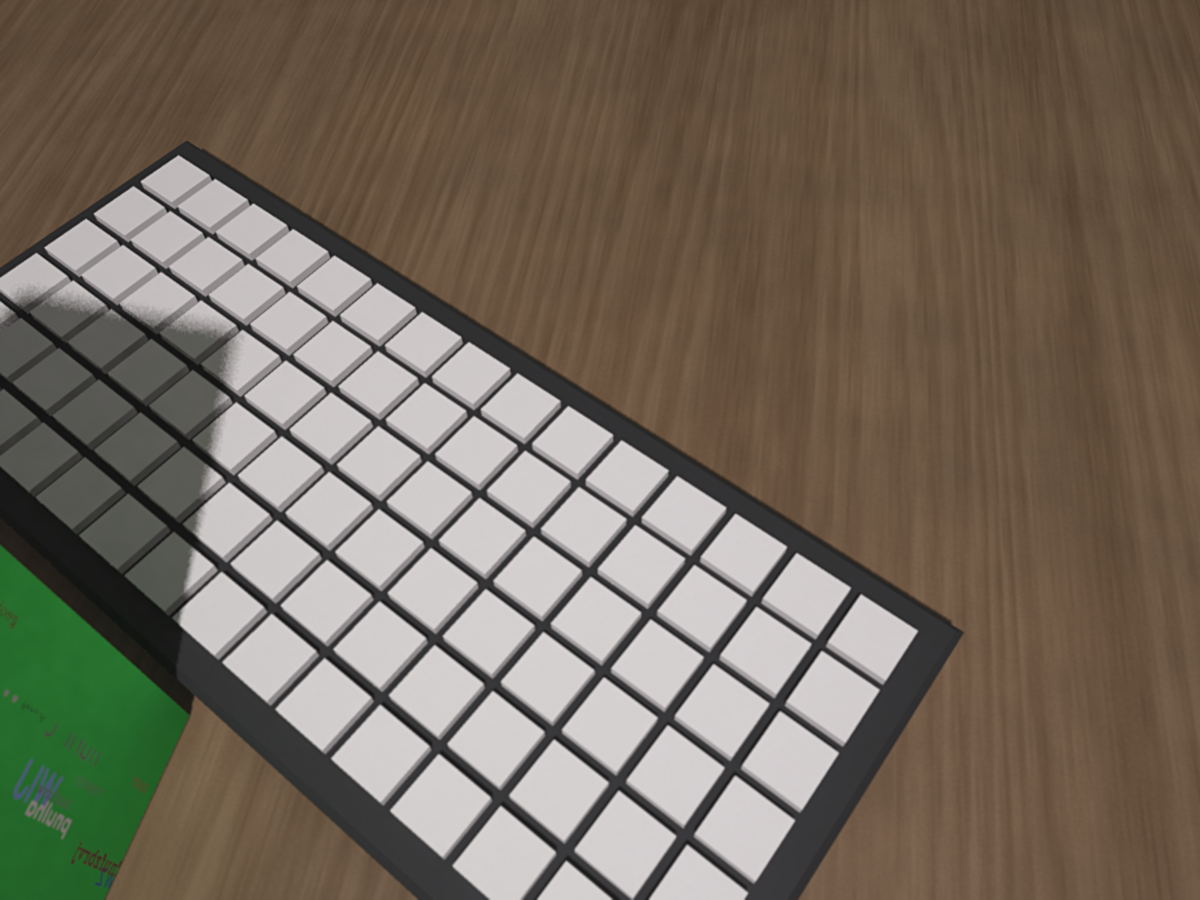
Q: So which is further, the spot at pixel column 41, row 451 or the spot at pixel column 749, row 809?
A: the spot at pixel column 41, row 451
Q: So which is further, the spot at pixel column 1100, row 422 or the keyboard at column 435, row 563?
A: the spot at pixel column 1100, row 422
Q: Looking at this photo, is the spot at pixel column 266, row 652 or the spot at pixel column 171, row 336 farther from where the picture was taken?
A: the spot at pixel column 171, row 336
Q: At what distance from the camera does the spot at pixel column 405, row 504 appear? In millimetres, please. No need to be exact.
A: 269 millimeters
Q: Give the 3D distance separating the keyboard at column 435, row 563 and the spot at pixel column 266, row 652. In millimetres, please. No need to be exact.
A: 46 millimeters
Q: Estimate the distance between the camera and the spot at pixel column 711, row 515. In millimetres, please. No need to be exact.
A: 267 millimeters
